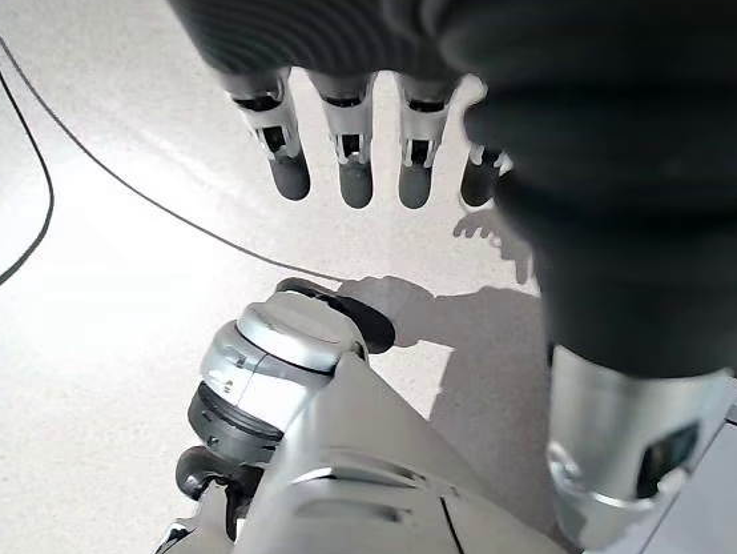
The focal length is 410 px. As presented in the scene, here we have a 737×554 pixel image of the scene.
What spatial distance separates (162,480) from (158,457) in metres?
0.035

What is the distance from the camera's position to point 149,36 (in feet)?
1.930

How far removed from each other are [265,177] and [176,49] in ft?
0.654

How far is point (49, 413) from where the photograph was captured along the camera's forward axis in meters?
0.574

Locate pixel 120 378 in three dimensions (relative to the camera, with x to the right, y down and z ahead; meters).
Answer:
(-0.358, 0.148, 0.583)

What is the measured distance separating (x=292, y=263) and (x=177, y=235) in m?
0.163

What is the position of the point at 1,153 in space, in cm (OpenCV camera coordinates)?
(-49.1, -16.2, 57.2)

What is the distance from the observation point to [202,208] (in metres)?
0.598

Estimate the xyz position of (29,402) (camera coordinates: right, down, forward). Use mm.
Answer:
(-479, 179, 571)

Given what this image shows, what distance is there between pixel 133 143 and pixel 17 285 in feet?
0.832

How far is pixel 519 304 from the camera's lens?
0.688 metres

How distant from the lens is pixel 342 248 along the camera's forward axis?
0.654 meters

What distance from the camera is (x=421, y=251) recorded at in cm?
67.9

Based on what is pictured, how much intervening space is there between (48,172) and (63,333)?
0.726 feet

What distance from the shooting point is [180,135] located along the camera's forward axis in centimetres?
59.3

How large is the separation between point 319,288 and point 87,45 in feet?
1.452

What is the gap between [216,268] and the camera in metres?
0.600

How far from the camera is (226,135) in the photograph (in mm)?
598
